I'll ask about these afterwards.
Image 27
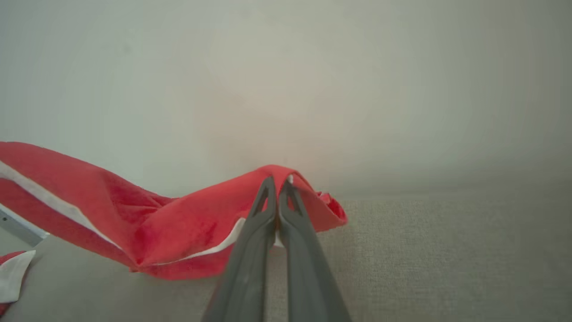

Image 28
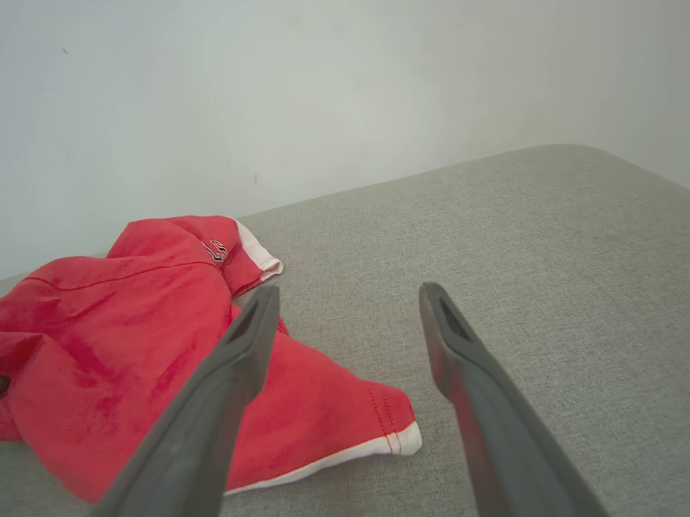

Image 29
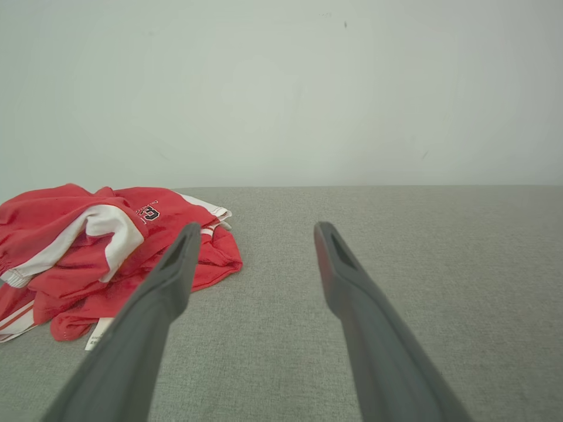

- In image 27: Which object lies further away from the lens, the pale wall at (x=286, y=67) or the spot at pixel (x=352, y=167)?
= spot at pixel (x=352, y=167)
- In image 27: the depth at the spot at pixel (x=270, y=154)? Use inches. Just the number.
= 15.2
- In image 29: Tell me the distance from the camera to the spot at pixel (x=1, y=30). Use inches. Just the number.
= 20.4
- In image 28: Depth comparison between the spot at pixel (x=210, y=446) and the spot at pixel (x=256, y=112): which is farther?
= spot at pixel (x=256, y=112)
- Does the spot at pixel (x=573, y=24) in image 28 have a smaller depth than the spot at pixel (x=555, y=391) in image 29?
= No
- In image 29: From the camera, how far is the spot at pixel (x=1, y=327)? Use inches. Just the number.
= 9.5
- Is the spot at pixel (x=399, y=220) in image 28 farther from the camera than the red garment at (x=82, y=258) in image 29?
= Yes
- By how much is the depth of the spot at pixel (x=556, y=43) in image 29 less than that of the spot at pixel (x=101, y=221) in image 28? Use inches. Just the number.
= 4.6
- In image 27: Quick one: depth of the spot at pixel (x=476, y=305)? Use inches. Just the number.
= 5.8
